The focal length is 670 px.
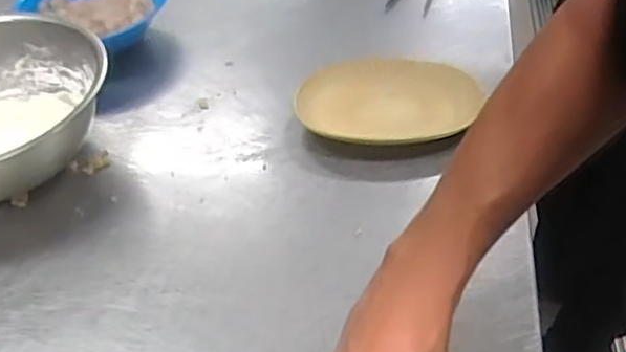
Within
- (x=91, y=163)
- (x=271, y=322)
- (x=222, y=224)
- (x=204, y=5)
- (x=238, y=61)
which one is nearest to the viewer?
(x=271, y=322)

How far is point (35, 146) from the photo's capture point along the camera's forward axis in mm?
708

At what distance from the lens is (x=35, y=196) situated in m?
0.789

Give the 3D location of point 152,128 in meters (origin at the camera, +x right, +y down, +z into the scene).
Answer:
(-0.204, -0.060, 0.871)

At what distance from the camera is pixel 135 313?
2.154 ft

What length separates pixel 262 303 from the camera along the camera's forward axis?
0.659 m

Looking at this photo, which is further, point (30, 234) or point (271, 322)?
point (30, 234)

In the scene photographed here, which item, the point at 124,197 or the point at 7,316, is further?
the point at 124,197

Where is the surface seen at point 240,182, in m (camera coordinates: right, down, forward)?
(-0.084, 0.008, 0.792)

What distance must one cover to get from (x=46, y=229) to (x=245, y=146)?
9.76 inches

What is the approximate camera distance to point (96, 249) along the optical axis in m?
0.727

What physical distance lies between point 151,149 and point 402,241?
47.9cm

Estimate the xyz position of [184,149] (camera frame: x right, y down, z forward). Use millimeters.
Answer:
(-158, -32, 840)

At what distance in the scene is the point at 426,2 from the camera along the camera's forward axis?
3.567 feet

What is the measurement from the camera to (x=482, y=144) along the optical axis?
17.46 inches

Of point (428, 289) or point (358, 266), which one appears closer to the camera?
point (428, 289)

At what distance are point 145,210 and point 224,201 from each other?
9.0 centimetres

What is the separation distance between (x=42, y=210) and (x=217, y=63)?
1.129ft

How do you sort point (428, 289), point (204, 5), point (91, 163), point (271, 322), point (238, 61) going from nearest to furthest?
point (428, 289)
point (271, 322)
point (91, 163)
point (238, 61)
point (204, 5)

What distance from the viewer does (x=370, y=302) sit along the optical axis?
1.380 feet

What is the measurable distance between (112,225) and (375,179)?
0.984 ft

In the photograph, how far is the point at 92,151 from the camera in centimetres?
83.7

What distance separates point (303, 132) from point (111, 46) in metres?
0.316
